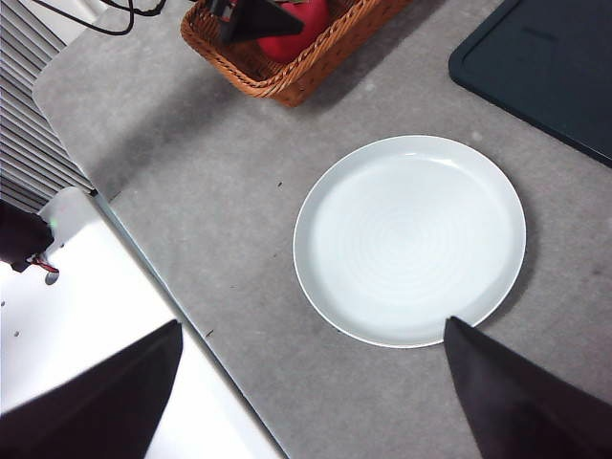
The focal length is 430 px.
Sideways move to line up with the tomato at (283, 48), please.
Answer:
0.032 m to the left or so.
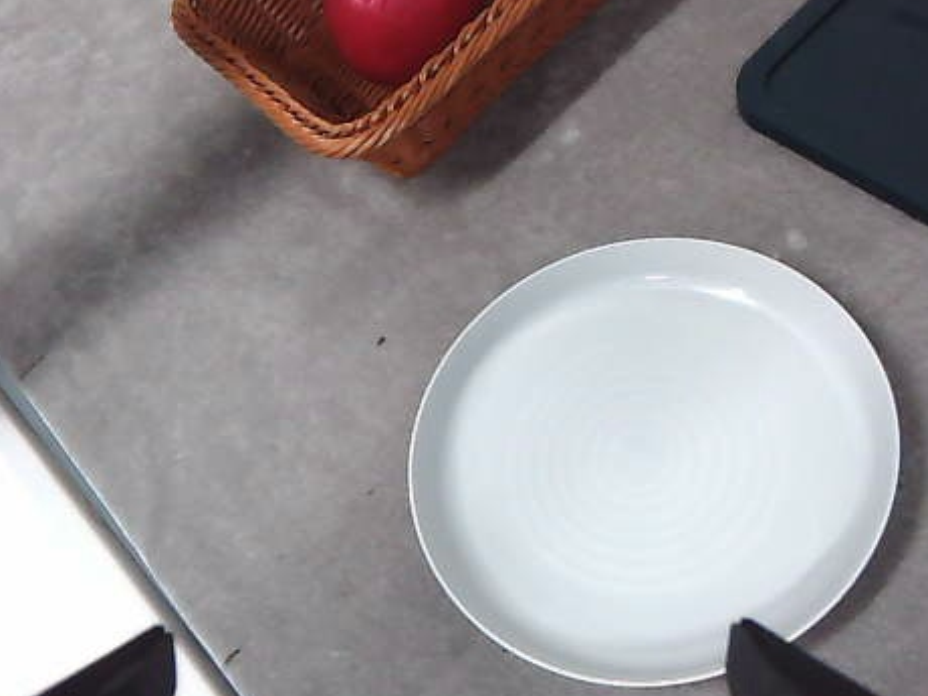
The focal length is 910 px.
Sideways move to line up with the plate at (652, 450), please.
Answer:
0.080 m to the right or so.
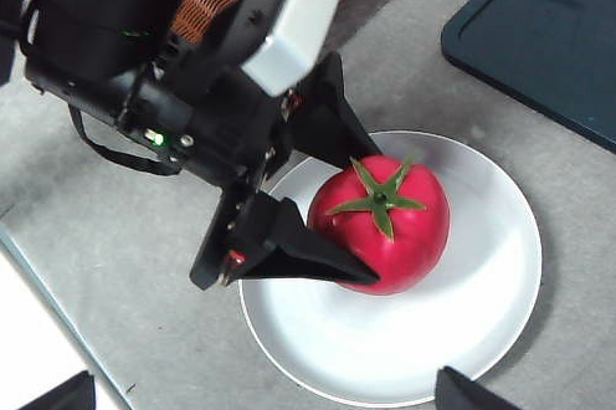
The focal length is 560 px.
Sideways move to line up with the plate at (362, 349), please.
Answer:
0.059 m to the right or so.
